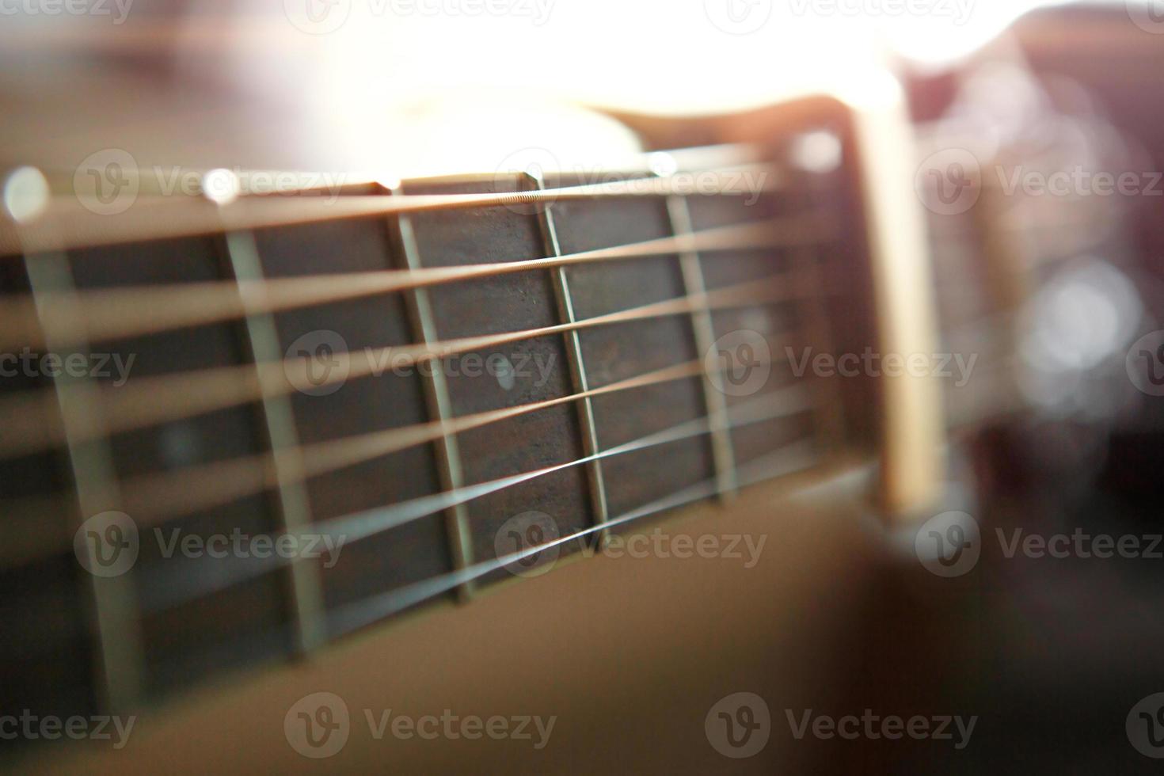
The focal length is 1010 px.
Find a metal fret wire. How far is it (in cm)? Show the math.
Location: (94, 504)
Edges: (49, 256), (129, 706)
Size in pixels = √((129 - 49)² + (706 - 256)²) = 457 px
Actual size ≈ 5.0 cm
Distance from the camera = focal length · actual size / size in pixels = 1010 · 5.0 / 457 = 11.1 cm
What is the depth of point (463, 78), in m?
0.154
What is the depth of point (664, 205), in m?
0.158
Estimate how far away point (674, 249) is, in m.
0.158
